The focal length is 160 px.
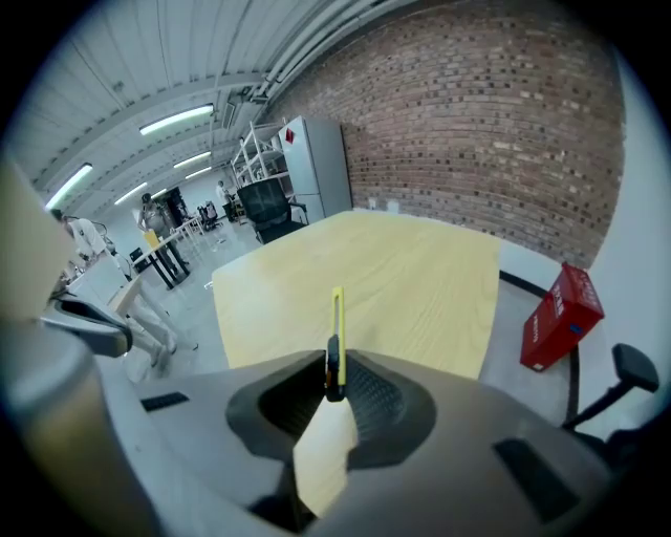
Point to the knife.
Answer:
[336, 337]

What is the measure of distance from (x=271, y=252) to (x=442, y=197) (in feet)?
4.891

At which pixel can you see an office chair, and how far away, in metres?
[267,205], 1.504 metres

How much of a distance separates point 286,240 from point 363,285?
1.099 ft

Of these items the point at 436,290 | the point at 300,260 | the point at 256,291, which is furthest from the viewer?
the point at 300,260

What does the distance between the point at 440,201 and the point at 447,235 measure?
4.007 feet

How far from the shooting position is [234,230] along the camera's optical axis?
379.5 centimetres

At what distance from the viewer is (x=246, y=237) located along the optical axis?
305.0 cm

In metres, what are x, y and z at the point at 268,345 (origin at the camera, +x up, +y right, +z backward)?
(-0.097, -0.089, -0.187)

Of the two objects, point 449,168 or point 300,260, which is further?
point 449,168

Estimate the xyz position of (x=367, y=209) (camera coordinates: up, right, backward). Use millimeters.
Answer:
(788, 386, -1920)

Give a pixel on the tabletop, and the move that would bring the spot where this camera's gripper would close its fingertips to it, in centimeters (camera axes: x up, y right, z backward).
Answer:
[419, 284], offset (3.2, 13.7, -12.6)

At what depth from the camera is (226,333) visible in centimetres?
21.2

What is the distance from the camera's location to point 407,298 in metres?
0.215

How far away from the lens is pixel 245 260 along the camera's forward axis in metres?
0.425

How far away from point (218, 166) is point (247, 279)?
6099mm

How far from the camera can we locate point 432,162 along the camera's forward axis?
3.565 ft

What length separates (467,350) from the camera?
13.4 cm

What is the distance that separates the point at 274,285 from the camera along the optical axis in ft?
0.974

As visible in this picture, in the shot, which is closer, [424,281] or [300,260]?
[424,281]
